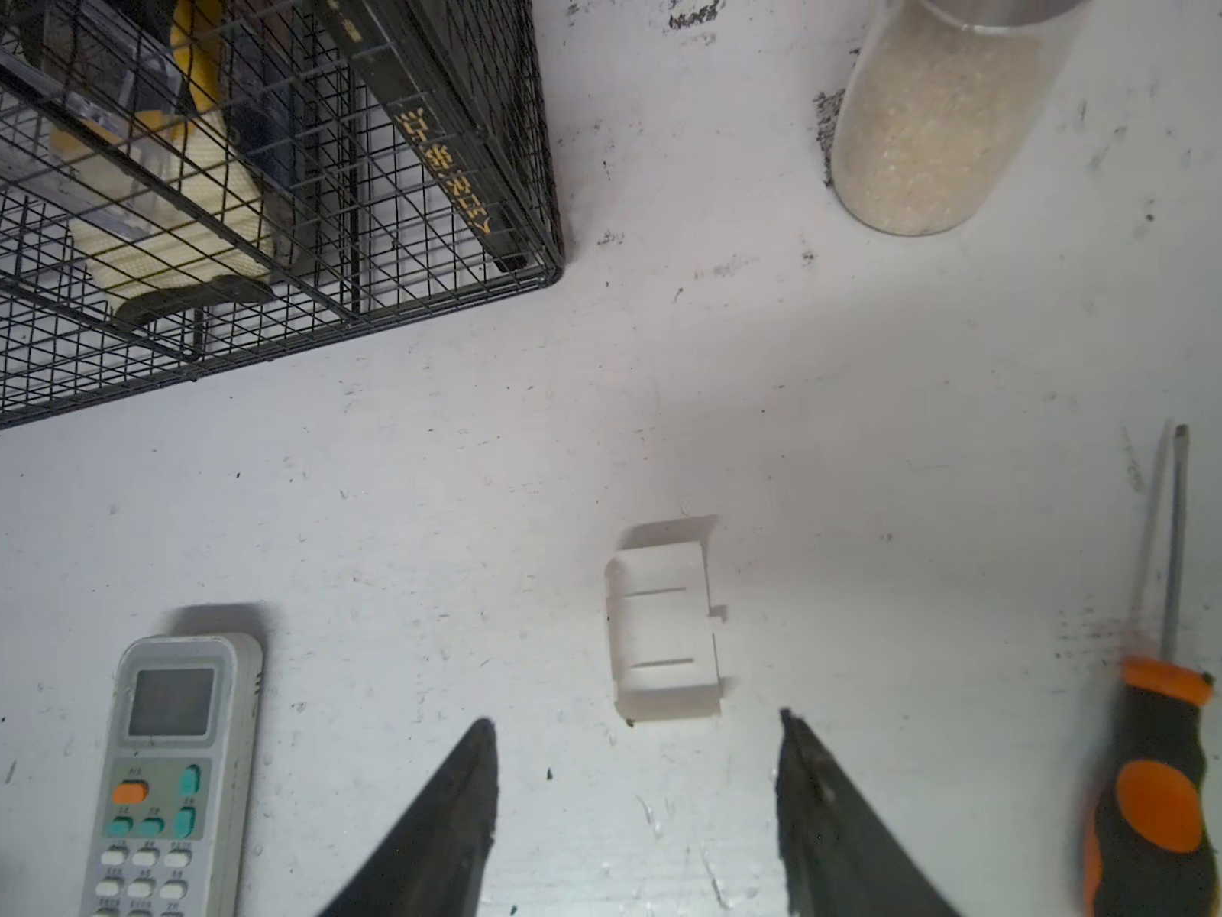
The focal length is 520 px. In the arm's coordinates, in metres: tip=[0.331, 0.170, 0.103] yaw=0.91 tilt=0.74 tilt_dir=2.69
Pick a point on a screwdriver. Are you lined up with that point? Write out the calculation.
Screwdriver: at (1149, 851)
Going straight down, the gripper lands at: (682, 673)
Offset right in the picture ~ 0.125 m
Offset up in the picture ~ -0.037 m
Picture right, in the arm's axes = (cos(yaw), sin(yaw)) = (cos(0.91), sin(0.91)) = (0.614, 0.790)
Picture up, in the arm's axes = (-sin(yaw), cos(yaw)) = (-0.790, 0.614)
Move = offset right * picture right + offset up * picture up = 0.125 * (0.614, 0.790) + (-0.037) * (-0.790, 0.614) = (0.106, 0.076) m
Goal = tip + move = (0.331, 0.170) + (0.106, 0.076) = (0.437, 0.246) m
Length of the move = sqrt(0.106**2 + 0.076**2) = 0.130 m
Lined up (within 0.02 m)? 0.130 >= 0.02, so no
